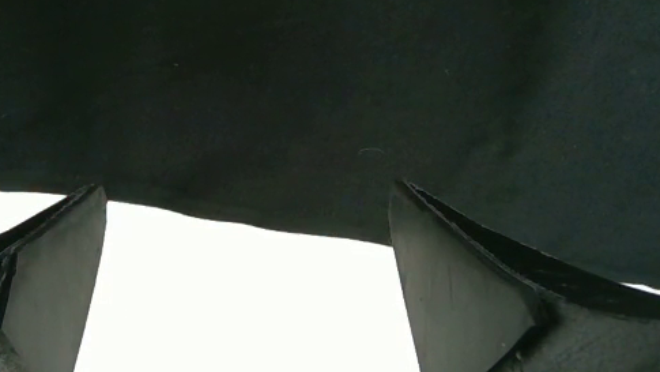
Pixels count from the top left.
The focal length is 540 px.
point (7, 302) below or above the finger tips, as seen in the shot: Below.
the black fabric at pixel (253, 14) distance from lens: 15.0cm.
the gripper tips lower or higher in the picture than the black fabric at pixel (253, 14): Lower.
